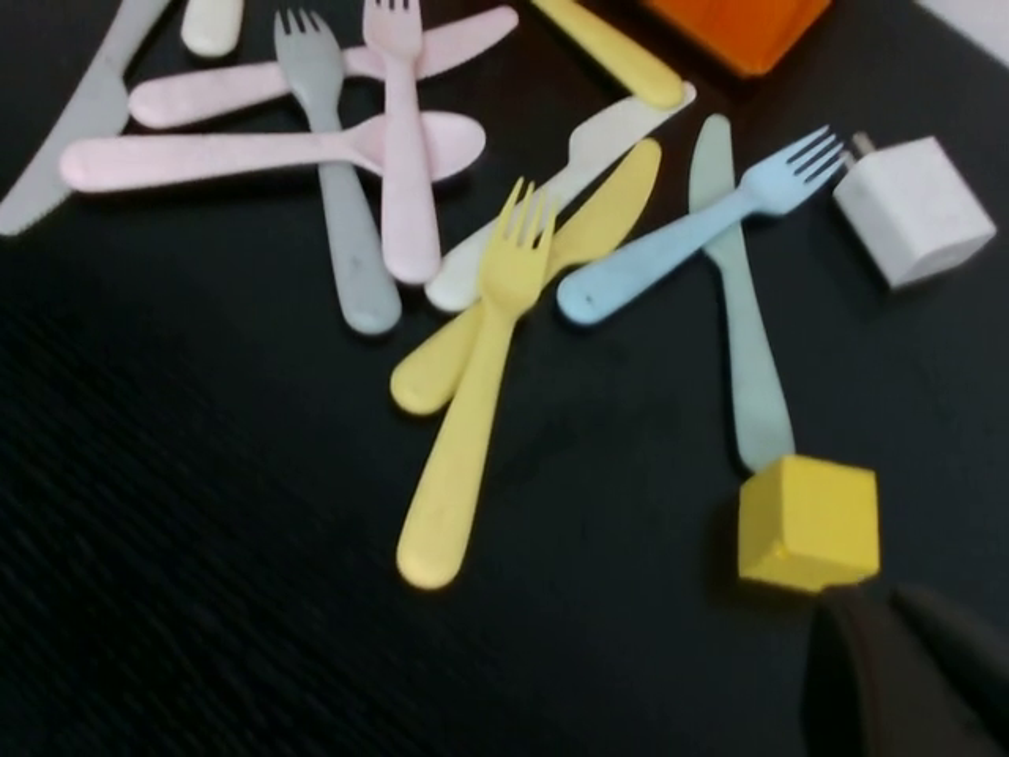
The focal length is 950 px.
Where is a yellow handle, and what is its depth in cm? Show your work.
Location: (443, 508)
Endpoints: (420, 587), (498, 313)
Apparent size = √((498 − 420)² + (587 − 313)²) = 285 px
Real size ≈ 10.4 cm
Depth = focal length × real size ÷ apparent size = 950 × 10.4 ÷ 285 = 34.7 cm
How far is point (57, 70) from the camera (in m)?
0.371
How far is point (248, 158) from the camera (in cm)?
36.4
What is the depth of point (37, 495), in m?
0.300
